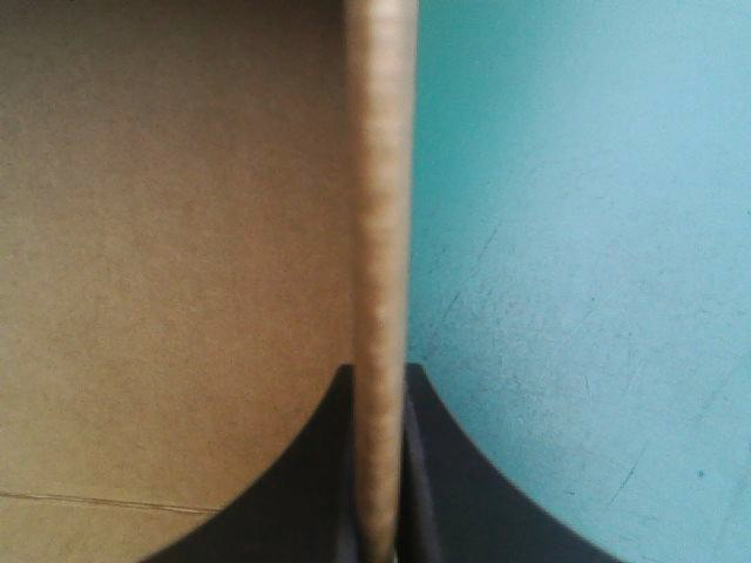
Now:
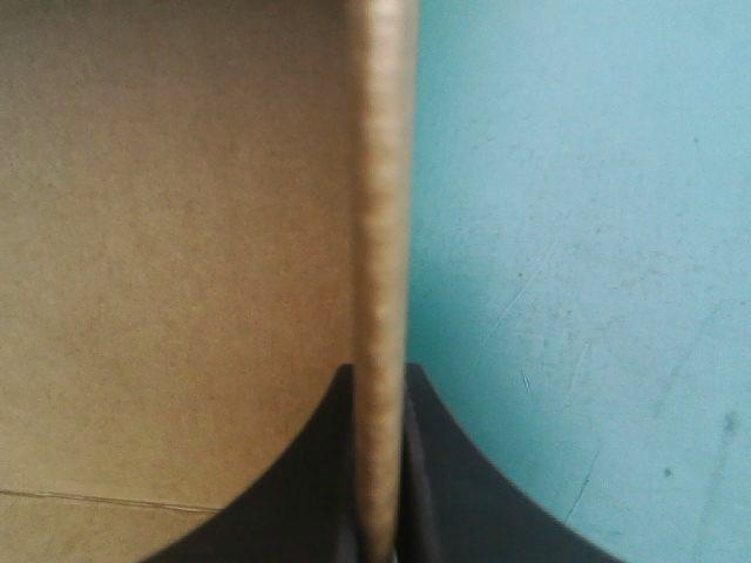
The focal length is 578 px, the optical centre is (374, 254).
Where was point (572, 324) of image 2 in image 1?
[630, 344]
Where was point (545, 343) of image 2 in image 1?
[606, 356]
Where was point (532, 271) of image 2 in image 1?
[601, 297]
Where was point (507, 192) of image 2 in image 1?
[586, 232]
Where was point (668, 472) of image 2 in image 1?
[700, 473]
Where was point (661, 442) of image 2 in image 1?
[697, 449]
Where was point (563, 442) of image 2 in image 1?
[614, 438]
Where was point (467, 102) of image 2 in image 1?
[560, 158]
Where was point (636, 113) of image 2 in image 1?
[701, 184]
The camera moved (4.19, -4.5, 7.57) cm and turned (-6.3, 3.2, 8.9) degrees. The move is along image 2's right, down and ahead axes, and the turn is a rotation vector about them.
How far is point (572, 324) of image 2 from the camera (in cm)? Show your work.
In image 1: (630, 344)
Lens distortion: small
With the camera's turn undone = (630, 344) rotated by (6.3, -3.2, -8.9) degrees = (596, 242)
Shift in y = 242 − 324 = -82 px
Pixels from centre = 242 − 254 = -12 px
Depth = (focal length × move down − pixels from centre × move ahead) ÷ shift = (578 × (-4.5) − (-12) × 7.57) ÷ (-82) = (-2601 − (-90.84)) ÷ (-82) = -2510.16 ÷ (-82) = 30.6 cm
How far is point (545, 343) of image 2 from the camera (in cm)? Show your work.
In image 1: (606, 356)
Lens distortion: small
With the camera's turn undone = (606, 356) rotated by (6.3, -3.2, -8.9) degrees = (575, 257)
Shift in y = 257 − 343 = -86 px
Pixels from centre = 257 − 254 = 3 px
Depth = (focal length × move down − pixels from centre × move ahead) ÷ shift = (578 × (-4.5) − 3 × 7.57) ÷ (-86) = (-2601 − 22.71) ÷ (-86) = -2623.71 ÷ (-86) = 30.5 cm
